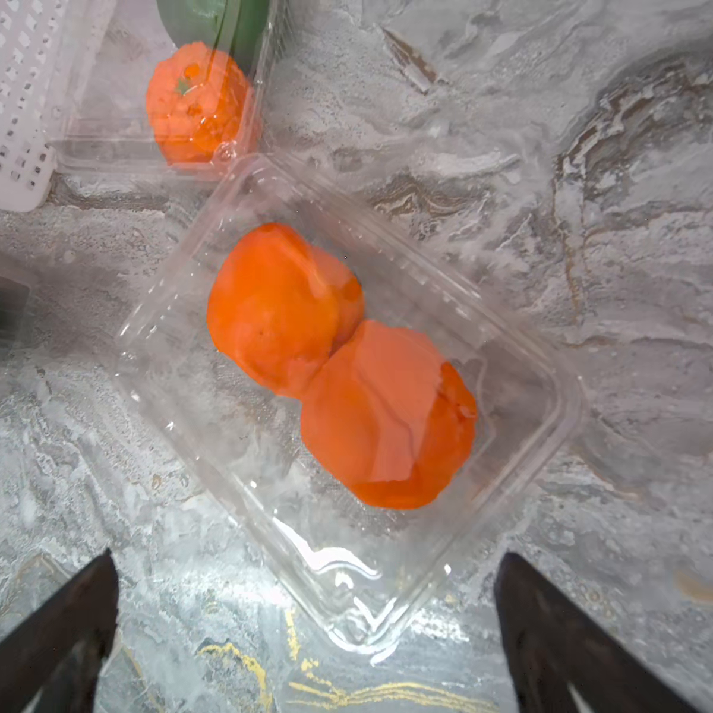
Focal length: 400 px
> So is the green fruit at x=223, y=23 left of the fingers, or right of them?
left
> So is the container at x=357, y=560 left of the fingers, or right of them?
right
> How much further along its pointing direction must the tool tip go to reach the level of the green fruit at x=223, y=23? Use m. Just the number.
0.204
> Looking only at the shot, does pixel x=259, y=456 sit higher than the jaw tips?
yes
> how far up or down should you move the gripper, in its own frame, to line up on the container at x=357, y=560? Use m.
0.098 down
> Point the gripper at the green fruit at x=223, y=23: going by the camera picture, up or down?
up
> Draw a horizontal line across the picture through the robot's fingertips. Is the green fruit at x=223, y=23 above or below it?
above
